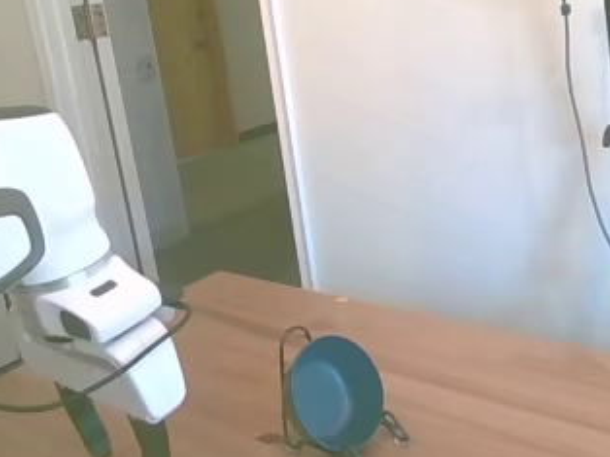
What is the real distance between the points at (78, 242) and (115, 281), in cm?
4.3
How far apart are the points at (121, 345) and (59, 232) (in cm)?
9.9
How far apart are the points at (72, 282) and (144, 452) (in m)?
0.162
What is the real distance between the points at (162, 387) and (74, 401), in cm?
14.8
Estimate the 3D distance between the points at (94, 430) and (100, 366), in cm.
13.1
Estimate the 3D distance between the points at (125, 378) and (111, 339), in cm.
4.1
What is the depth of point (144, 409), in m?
0.597
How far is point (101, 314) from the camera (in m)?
0.577
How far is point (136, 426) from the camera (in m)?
0.636
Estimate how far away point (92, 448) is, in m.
0.716
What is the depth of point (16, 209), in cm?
54.0
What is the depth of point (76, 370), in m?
0.650
